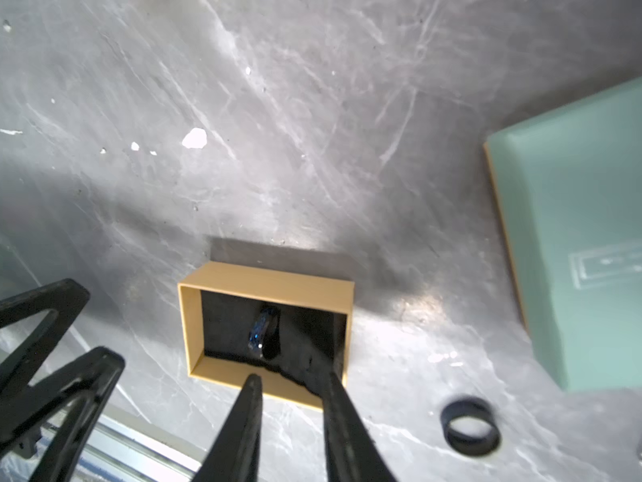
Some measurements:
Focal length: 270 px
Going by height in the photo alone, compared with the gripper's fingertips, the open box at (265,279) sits higher.
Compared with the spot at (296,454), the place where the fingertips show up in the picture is higher.
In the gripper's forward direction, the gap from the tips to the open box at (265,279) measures 0.043 m.
